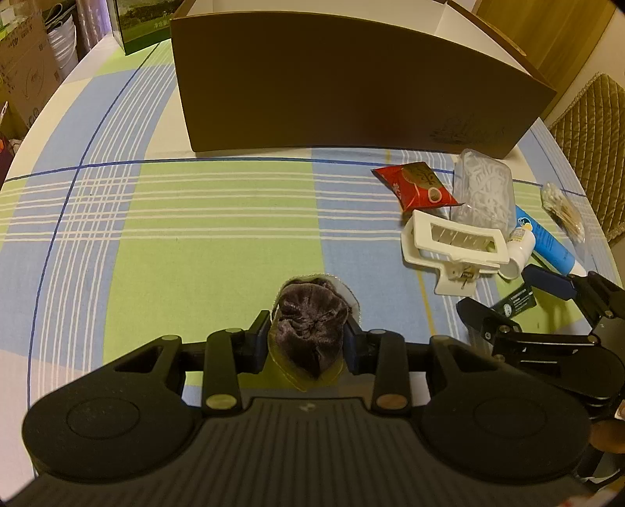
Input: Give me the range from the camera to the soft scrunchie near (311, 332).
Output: The camera is 0.130m from the soft scrunchie near (311, 332).
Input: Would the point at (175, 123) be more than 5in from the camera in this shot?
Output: Yes.
